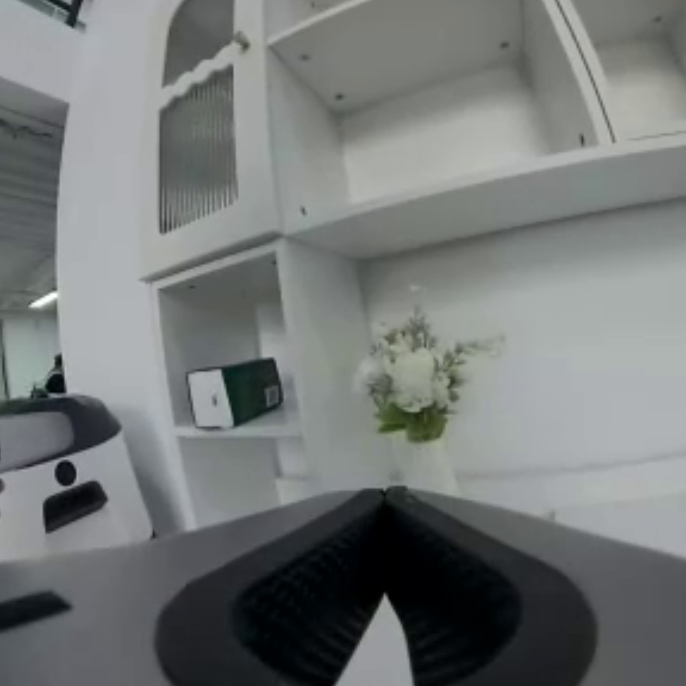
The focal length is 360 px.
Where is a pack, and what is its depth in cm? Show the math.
Position in the image: (232, 394)
Opposite edges: (229, 365), (241, 424)
Span in pixels = √((241 - 229)² + (424 - 365)²) = 60 px
Real span ≈ 8.5 cm
Distance from the camera = focal length · real span / span in pixels = 360 · 8.5 / 60 = 51.0 cm
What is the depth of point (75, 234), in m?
1.068
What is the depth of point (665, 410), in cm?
49.1
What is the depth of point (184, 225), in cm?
49.5
